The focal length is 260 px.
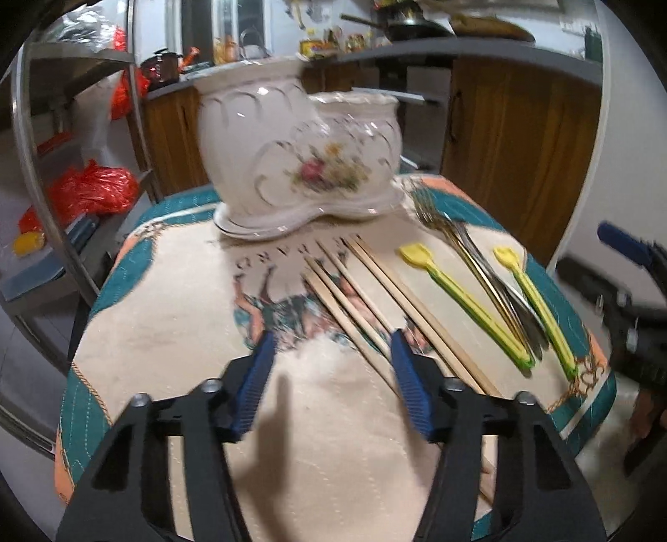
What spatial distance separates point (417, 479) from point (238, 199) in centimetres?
21.4

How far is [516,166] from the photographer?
0.395 m

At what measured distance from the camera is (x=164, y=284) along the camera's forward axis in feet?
0.603

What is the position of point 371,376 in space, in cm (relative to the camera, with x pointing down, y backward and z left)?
(5.6, -13.0, -2.2)

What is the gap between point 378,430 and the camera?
0.349 ft

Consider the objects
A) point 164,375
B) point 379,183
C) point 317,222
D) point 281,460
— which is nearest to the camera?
point 281,460

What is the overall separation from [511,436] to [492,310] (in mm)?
125

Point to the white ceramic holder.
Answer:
(300,154)

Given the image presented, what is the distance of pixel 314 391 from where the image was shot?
124mm

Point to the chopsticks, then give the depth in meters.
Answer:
(362, 292), 0.177 meters

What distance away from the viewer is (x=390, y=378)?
128mm

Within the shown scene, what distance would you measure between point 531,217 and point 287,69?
0.517 m

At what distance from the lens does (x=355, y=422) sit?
0.362ft

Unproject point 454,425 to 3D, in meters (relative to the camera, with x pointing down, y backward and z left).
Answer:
(0.043, -0.057, -0.035)

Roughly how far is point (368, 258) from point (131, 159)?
1598mm

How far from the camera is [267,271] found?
0.640 ft

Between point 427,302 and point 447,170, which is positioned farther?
point 447,170

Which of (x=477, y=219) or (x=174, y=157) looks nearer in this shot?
(x=477, y=219)

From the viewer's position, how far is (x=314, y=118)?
0.548ft
